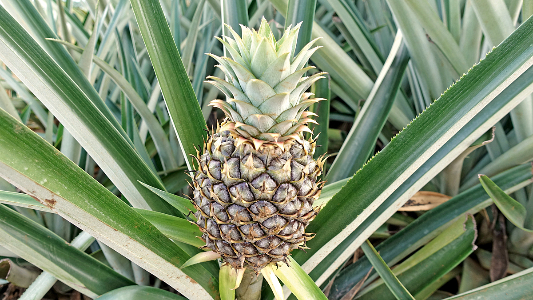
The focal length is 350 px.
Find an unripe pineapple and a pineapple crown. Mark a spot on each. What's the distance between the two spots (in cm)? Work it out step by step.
Unripe pineapple: pixel (258, 153), depth ≈ 37.3 cm
Pineapple crown: pixel (264, 86), depth ≈ 35.8 cm
Difference across the image ≈ 6.9 cm
Depth difference = 37.3 - 35.8 = 1.5 cm
Total distance = sqrt(difference across the image^2 + depth difference^2) = sqrt(6.9^2 + 1.5^2) = 7.1 cm
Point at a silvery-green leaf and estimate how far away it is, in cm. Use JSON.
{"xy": [228, 89], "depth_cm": 40.0}
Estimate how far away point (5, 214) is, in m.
0.427
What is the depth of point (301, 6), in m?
0.565
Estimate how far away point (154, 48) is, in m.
0.454
